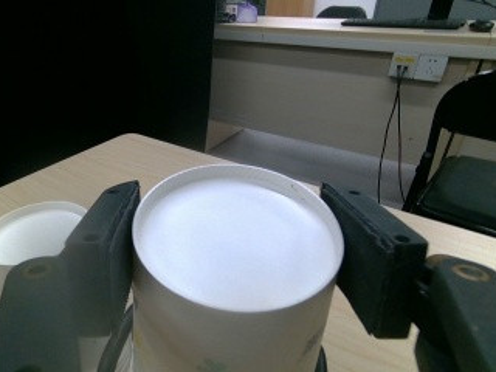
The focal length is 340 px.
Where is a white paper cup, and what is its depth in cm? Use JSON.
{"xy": [239, 241], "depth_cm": 8.3}
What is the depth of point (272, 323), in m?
0.068
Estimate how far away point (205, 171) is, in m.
0.101
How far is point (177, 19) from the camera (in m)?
1.278
